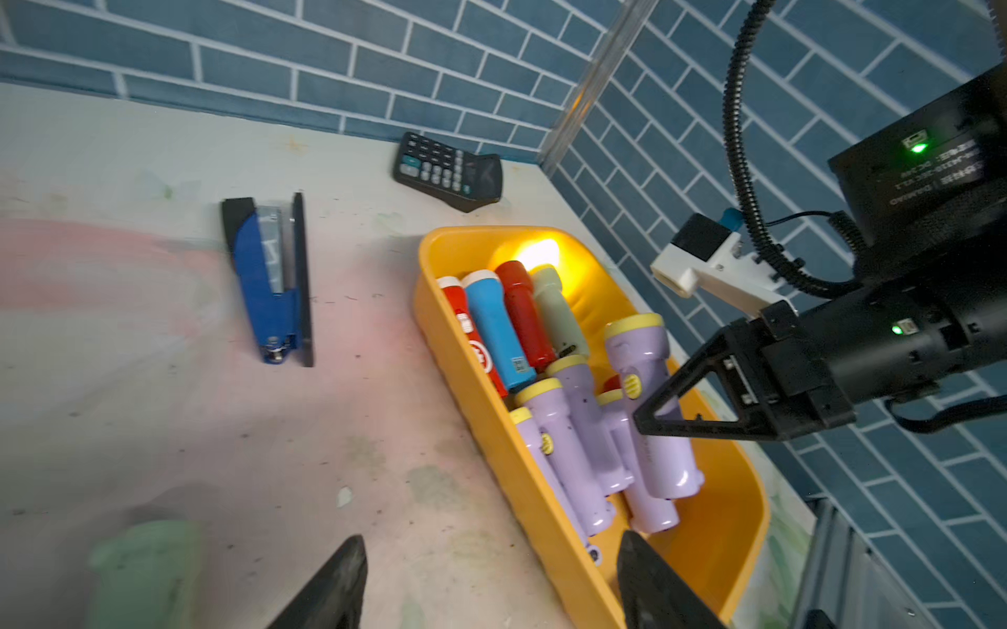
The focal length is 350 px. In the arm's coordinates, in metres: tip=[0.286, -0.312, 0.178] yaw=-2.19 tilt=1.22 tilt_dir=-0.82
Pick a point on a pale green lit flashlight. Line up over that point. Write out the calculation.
Pale green lit flashlight: at (557, 310)
Spot straight below the gripper: (361, 601)
Gap right in the picture ≈ 0.144 m
Gap up in the picture ≈ 0.245 m
Picture right, in the arm's axes = (cos(yaw), sin(yaw)) = (cos(-2.19), sin(-2.19)) = (-0.580, -0.814)
Picture up, in the arm's axes = (-sin(yaw), cos(yaw)) = (0.814, -0.580)
Move = gap right × picture right + gap up × picture up = 0.144 × (-0.580, -0.814) + 0.245 × (0.814, -0.580) = (0.116, -0.259) m
New position = tip + move = (0.286, -0.312) + (0.116, -0.259) = (0.402, -0.571) m
Length of the move = √(0.116² + (-0.259)²) = 0.284 m
Already lined up (within 0.02 m)? 0.284 ≥ 0.02, so no
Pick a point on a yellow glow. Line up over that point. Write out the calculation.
Yellow glow: at (536, 252)
Spot straight below the gripper: (361, 601)
Gap right in the picture ≈ 0.119 m
Gap up in the picture ≈ 0.316 m
Picture right, in the arm's axes = (cos(yaw), sin(yaw)) = (cos(-2.19), sin(-2.19)) = (-0.580, -0.814)
Picture up, in the arm's axes = (-sin(yaw), cos(yaw)) = (0.814, -0.580)
Move = gap right × picture right + gap up × picture up = 0.119 × (-0.580, -0.814) + 0.316 × (0.814, -0.580) = (0.188, -0.280) m
New position = tip + move = (0.286, -0.312) + (0.188, -0.280) = (0.474, -0.592) m
Length of the move = √(0.188² + (-0.280)²) = 0.337 m
Already lined up (within 0.02 m)? 0.337 ≥ 0.02, so no
